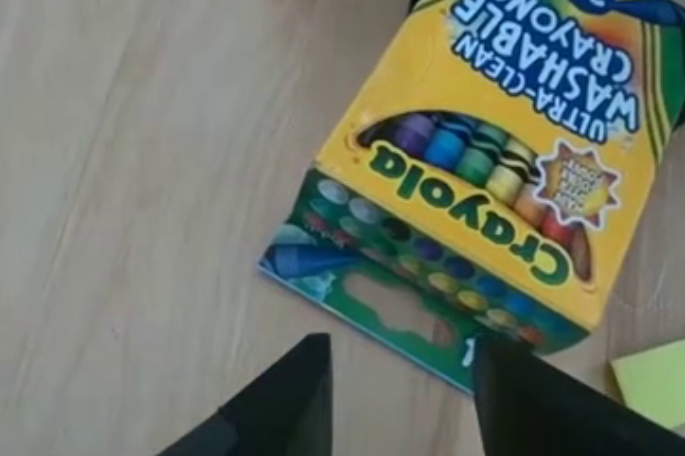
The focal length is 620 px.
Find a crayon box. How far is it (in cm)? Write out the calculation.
Pixel: (479, 182)
Edges: (370, 75), (633, 231)
Apparent size = √((633 − 370)² + (231 − 75)²) = 306 px
Real size ≈ 7.0 cm
Distance from the camera = focal length × real size ÷ apparent size = 620 × 7.0 ÷ 306 = 14.2 cm
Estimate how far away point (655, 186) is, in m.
0.18
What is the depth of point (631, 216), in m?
0.14
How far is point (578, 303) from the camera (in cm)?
13.3
